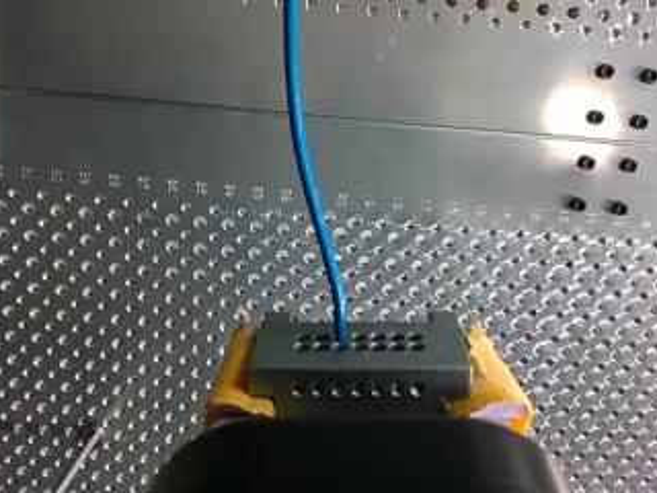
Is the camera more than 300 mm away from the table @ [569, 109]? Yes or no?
Yes.
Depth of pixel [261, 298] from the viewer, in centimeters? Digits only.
46.2
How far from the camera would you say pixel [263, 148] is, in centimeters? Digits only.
43.2
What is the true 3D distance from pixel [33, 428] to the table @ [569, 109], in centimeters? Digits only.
46.9
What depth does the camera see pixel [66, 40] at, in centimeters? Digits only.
41.5
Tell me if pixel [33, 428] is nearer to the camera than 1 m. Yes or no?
Yes.
